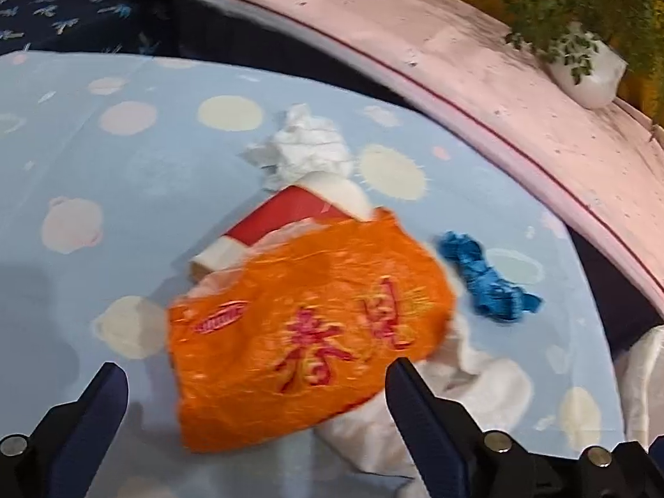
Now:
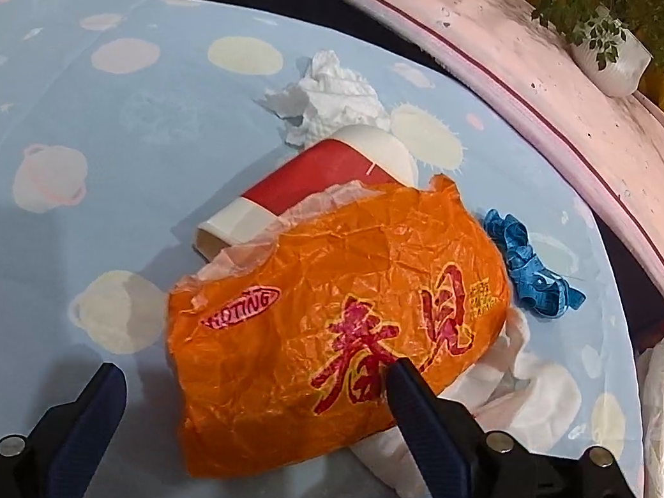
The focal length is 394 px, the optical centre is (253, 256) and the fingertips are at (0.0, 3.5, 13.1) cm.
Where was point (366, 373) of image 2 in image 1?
[319, 363]
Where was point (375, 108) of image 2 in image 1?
[341, 153]
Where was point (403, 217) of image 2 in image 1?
[343, 243]
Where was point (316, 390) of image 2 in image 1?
[277, 374]
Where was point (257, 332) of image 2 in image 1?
[233, 334]
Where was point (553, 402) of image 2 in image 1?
[501, 393]
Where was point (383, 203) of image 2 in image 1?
[328, 234]
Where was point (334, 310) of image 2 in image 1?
[288, 315]
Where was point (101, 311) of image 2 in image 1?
[117, 327]
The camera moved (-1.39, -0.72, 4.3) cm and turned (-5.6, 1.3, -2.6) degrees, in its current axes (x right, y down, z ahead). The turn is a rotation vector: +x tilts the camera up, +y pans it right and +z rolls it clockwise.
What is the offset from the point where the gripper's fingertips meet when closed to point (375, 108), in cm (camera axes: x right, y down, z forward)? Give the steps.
Same point in image 1: (341, 153)
Lens distortion: too large to triangulate
Depth ≈ 21.5 cm
Right of the camera ≈ 7.3 cm
Down from the camera ≈ -8.8 cm
From the fingertips = (right, down, depth) - fingertips = (7.3, -8.8, 21.5) - (0.0, 3.5, 13.1) = (7.3, -12.3, 8.4) cm
Between the fingers? no
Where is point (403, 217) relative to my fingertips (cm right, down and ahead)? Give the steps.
Same point in image 1: (343, 243)
Lens distortion: too large to triangulate
Depth ≈ 12.3 cm
Right of the camera ≈ 5.0 cm
Down from the camera ≈ -1.3 cm
From the fingertips = (right, down, depth) - fingertips = (5.0, -1.3, 12.3) - (0.0, 3.5, 13.1) = (5.0, -4.8, -0.8) cm
Between the fingers? no
